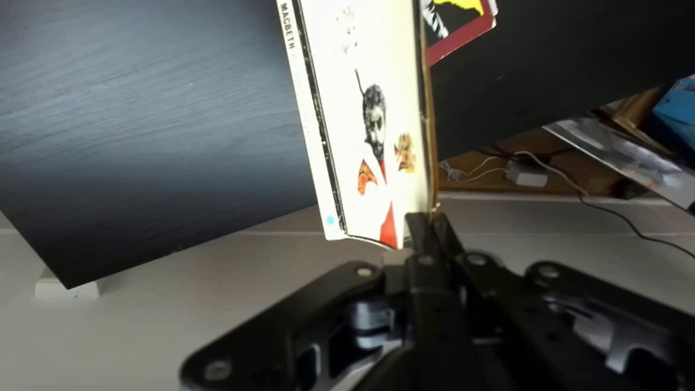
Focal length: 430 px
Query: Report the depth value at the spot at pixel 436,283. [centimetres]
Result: Maybe 12 cm.
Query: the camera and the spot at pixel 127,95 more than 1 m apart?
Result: nope
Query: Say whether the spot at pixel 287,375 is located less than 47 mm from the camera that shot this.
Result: nope
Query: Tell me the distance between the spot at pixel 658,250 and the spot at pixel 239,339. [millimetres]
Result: Roughly 1152 mm.
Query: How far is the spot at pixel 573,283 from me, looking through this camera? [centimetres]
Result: Somewhere near 11 cm.
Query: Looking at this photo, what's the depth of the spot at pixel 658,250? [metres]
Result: I'd say 0.98 m.
